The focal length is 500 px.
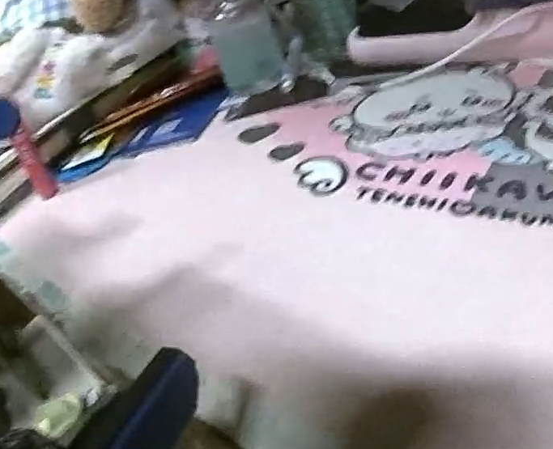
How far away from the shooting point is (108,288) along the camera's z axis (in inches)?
9.48

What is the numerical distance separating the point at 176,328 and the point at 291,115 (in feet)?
0.583

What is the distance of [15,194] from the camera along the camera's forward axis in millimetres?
385

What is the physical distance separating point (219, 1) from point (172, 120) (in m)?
0.102

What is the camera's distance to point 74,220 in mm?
318

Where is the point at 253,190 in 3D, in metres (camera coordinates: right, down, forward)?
(-0.012, -0.018, 0.265)

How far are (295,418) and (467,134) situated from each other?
0.167 meters

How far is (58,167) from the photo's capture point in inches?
15.51

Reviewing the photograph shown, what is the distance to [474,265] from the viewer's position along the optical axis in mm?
166

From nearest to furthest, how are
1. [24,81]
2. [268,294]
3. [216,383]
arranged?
[216,383] → [268,294] → [24,81]

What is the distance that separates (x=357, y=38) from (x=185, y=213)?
0.178 metres

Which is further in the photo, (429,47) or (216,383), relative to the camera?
(429,47)

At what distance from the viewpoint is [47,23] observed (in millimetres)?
365

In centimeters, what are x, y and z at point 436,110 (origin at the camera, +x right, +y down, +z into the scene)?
(9.0, -6.6, 26.8)

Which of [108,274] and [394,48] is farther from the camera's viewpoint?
[394,48]

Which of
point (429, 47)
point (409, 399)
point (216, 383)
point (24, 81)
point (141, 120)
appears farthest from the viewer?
point (141, 120)

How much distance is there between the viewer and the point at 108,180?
348 millimetres

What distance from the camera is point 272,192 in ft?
0.842

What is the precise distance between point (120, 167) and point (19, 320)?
1475 mm

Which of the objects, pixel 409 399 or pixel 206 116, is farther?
pixel 206 116

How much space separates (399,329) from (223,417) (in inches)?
2.60

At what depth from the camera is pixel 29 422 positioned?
1.247 metres

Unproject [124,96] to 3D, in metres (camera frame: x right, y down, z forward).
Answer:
(-0.136, -0.107, 0.408)
